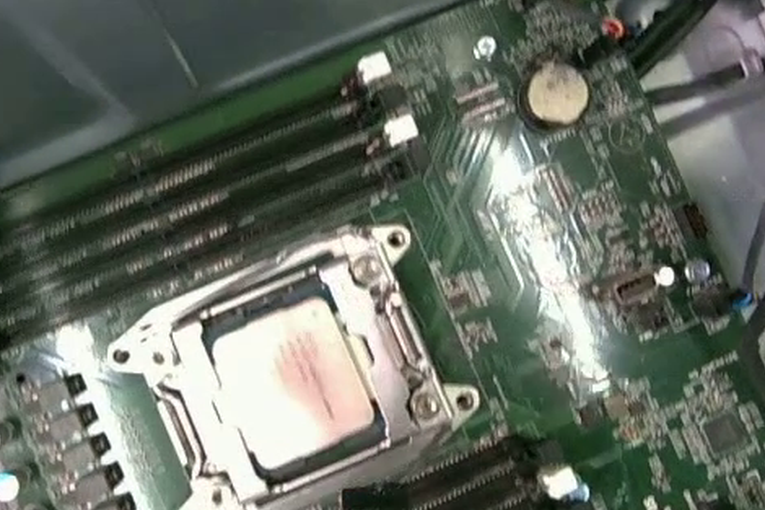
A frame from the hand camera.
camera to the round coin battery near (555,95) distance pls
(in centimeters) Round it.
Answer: 21
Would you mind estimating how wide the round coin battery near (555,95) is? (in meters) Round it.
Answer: 0.02
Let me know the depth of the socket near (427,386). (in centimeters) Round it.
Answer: 20
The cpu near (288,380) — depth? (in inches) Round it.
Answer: 8
